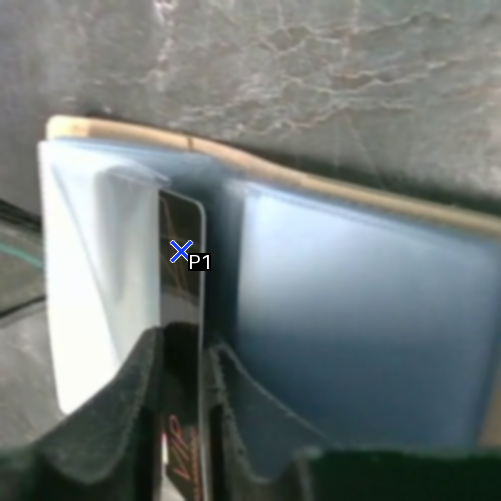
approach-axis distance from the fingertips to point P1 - 0.4 inches.
